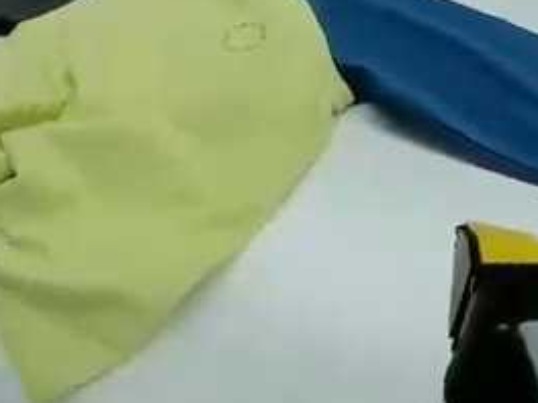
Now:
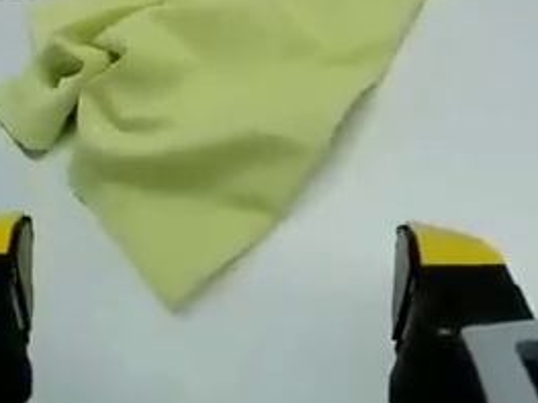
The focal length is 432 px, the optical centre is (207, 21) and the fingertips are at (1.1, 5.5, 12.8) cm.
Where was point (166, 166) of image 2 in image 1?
[39, 292]
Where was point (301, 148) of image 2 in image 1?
[149, 311]
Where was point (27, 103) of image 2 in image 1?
out of view
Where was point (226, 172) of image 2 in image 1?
[87, 311]
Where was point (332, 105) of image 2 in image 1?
[185, 275]
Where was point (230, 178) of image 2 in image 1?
[91, 316]
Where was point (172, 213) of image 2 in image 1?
[43, 331]
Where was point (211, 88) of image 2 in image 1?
[90, 225]
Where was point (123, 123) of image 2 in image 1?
[9, 238]
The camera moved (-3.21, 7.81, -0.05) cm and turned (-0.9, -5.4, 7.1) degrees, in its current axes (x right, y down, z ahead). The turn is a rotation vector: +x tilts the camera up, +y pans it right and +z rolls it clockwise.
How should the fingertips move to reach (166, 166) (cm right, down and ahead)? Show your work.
Match in image 1: (39, 292)
Lens distortion: too large to triangulate
Estimated depth ≈ 18.6 cm
Right of the camera ≈ -1.8 cm
Down from the camera ≈ 6.5 cm
From the fingertips = (right, down, depth) − fingertips = (-1.8, 6.5, 18.6) − (1.1, 5.5, 12.8) = (-2.9, 1.0, 5.8) cm
Is that point where the fingertips would close? no
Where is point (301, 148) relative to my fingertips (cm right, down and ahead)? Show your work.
Match in image 1: (149, 311)
Lens distortion: too large to triangulate
Estimated depth ≈ 16.9 cm
Right of the camera ≈ 3.9 cm
Down from the camera ≈ 5.2 cm
From the fingertips = (right, down, depth) − fingertips = (3.9, 5.2, 16.9) − (1.1, 5.5, 12.8) = (2.8, -0.3, 4.1) cm
Is that point where the fingertips would close? no
